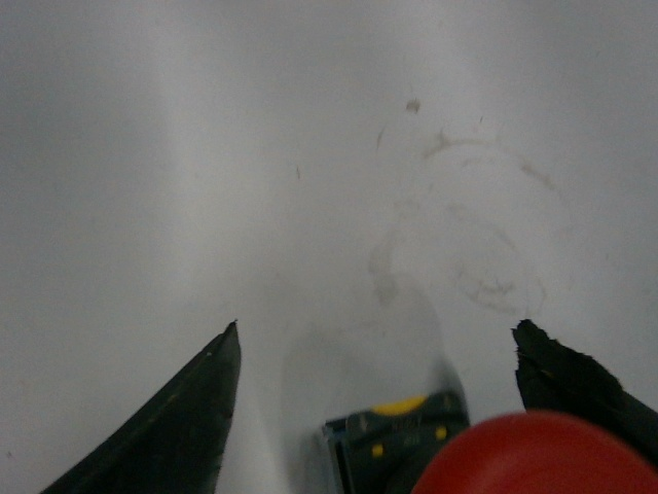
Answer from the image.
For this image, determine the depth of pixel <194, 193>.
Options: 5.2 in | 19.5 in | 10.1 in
5.2 in

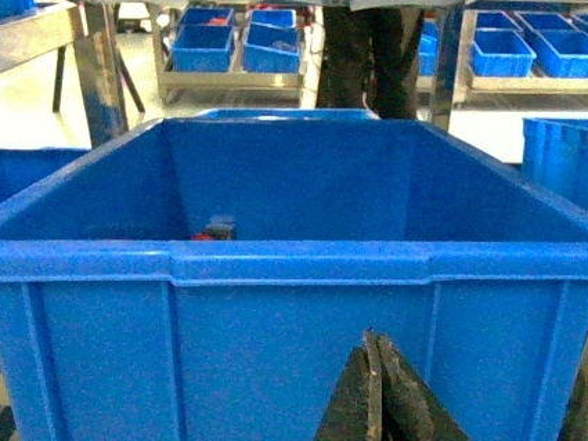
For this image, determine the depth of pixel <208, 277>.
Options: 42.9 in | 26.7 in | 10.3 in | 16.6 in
10.3 in

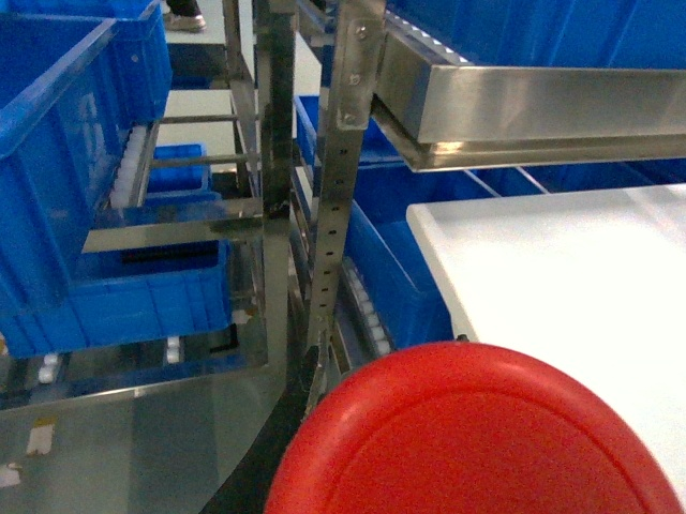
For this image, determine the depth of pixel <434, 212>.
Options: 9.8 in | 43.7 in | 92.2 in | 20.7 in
20.7 in

